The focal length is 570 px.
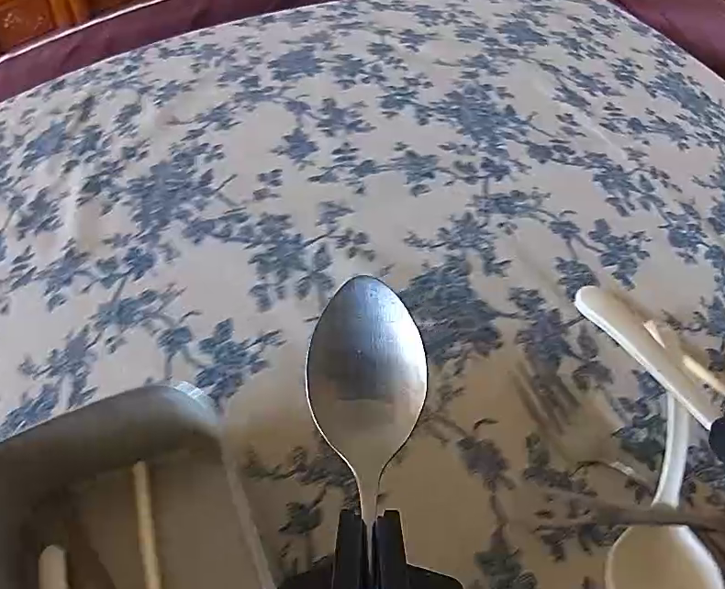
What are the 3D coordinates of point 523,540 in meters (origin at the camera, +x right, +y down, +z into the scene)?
(0.067, 0.099, 0.208)

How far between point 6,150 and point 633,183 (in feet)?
1.717

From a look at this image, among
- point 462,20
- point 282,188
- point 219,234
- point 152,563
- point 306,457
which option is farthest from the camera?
point 462,20

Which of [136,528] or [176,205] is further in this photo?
[176,205]

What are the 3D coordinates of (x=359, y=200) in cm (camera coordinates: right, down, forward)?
(-0.2, -5.8, 34.6)

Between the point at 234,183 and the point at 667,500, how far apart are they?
0.315 metres

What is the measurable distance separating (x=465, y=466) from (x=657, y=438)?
0.096 meters

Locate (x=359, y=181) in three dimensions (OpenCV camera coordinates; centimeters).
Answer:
(-0.2, -7.3, 35.8)

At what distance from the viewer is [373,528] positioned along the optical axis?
0.354ft

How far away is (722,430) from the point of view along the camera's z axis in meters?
0.156

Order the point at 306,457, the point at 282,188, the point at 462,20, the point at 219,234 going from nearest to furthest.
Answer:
the point at 306,457 < the point at 219,234 < the point at 282,188 < the point at 462,20

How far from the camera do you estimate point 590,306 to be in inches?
7.62

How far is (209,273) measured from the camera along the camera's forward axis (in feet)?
1.027

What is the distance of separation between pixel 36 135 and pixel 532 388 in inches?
18.56

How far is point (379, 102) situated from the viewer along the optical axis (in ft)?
1.401

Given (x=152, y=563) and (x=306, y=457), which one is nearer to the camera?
(x=152, y=563)

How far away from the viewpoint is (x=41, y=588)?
188 mm

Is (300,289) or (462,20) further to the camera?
(462,20)

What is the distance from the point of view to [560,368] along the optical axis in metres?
0.263

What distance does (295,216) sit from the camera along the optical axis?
34.0cm

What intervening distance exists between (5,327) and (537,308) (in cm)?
31.1

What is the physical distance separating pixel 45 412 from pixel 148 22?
0.899 meters

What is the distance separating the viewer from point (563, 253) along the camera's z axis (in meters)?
0.314
